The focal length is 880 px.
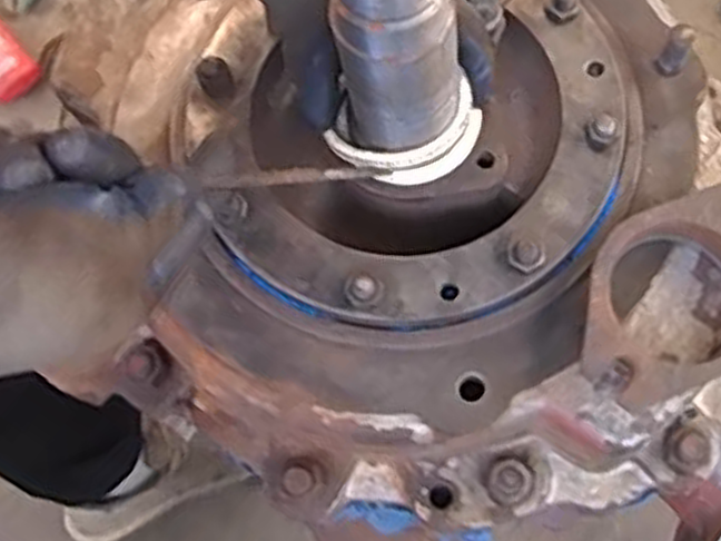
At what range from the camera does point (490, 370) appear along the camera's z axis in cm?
46.1

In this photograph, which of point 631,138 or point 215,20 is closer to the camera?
point 631,138

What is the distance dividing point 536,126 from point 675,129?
8.2 centimetres

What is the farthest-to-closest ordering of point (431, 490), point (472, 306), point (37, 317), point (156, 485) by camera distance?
point (156, 485) > point (431, 490) > point (472, 306) > point (37, 317)

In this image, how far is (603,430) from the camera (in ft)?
1.470

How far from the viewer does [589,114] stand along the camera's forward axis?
0.479 m

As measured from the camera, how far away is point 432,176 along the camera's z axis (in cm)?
49.4

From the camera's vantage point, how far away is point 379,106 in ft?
1.458

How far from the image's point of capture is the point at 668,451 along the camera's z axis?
19.53 inches

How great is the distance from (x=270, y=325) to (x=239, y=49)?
0.537ft

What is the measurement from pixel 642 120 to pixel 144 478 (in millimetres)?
832

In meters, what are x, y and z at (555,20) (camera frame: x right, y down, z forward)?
(0.115, -0.148, 0.502)

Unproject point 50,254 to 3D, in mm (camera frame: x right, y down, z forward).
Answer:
(-101, -6, 310)

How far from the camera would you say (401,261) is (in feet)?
1.542

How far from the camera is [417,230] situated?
0.513 meters

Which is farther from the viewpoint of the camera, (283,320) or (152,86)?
(152,86)

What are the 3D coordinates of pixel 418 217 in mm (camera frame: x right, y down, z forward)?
(35, -31, 510)

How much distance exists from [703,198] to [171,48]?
32.2 centimetres

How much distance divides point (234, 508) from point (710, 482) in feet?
2.337

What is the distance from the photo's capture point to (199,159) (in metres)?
0.409

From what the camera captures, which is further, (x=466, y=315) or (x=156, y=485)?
(x=156, y=485)

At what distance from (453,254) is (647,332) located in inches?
4.42

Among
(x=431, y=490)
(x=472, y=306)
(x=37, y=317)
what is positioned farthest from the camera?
(x=431, y=490)
